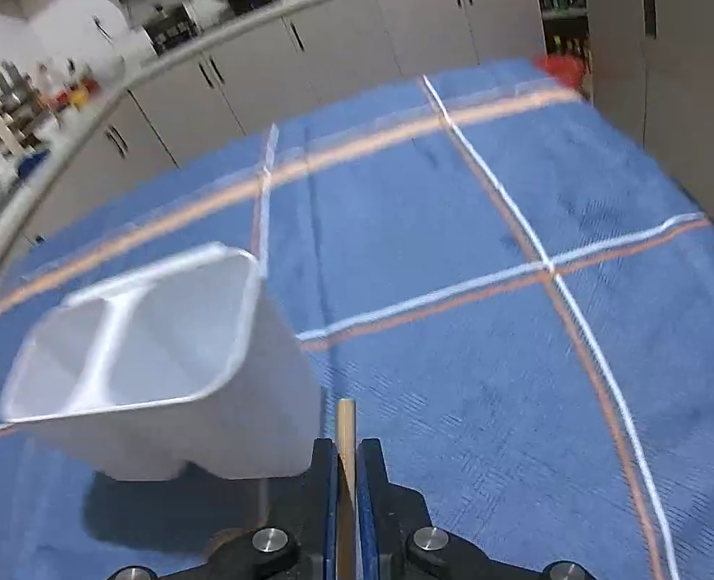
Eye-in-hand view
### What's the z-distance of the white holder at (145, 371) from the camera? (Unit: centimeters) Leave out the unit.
18.7

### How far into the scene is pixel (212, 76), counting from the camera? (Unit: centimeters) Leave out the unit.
179.5

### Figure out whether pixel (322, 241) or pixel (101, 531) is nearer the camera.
pixel (101, 531)

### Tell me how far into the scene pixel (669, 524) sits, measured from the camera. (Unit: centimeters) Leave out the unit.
13.4

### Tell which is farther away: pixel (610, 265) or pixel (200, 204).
pixel (200, 204)

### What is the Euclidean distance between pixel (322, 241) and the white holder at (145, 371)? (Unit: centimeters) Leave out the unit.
17.2

